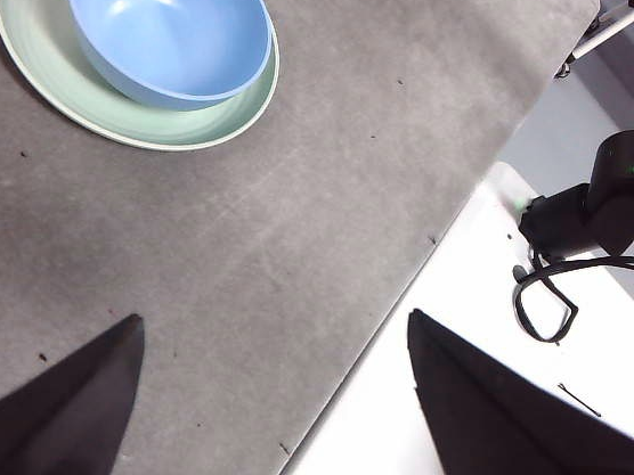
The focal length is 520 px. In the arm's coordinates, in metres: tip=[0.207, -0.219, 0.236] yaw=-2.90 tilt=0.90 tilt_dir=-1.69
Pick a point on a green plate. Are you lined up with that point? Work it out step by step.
Green plate: pixel (32, 10)
Spot straight below the gripper: (126, 408)
Gap right in the picture ≈ -0.098 m
Gap up in the picture ≈ 0.242 m
Picture right, in the arm's axes = (cos(yaw), sin(yaw)) = (cos(-2.90), sin(-2.90)) = (-0.971, -0.239)
Picture up, in the arm's axes = (-sin(yaw), cos(yaw)) = (0.239, -0.971)
Move = gap right · picture right + gap up · picture up = -0.098 · (-0.971, -0.239) + 0.242 · (0.239, -0.971) = (0.153, -0.212) m
Target = tip + move = (0.207, -0.219) + (0.153, -0.212) = (0.360, -0.431) m
Length of the move = √(0.153² + (-0.212)²) = 0.261 m
Lined up (within 0.02 m)? 0.261 ≥ 0.02, so no
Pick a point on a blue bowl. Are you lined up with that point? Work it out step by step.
Blue bowl: pixel (171, 16)
Spot straight below the gripper: (126, 408)
Gap right in the picture ≈ -0.007 m (measured in the arm's xy plane; from this camera angle, the point appears right of the landing spot)
Gap up in the picture ≈ 0.282 m
Picture right, in the arm's axes = (cos(yaw), sin(yaw)) = (cos(-2.90), sin(-2.90)) = (-0.971, -0.239)
Picture up, in the arm's axes = (-sin(yaw), cos(yaw)) = (0.239, -0.971)
Move = gap right · picture right + gap up · picture up = -0.007 · (-0.971, -0.239) + 0.282 · (0.239, -0.971) = (0.074, -0.272) m
Target = tip + move = (0.207, -0.219) + (0.074, -0.272) = (0.281, -0.491) m
Length of the move = √(0.074² + (-0.272)²) = 0.282 m
Lined up (within 0.02 m)? 0.282 ≥ 0.02, so no
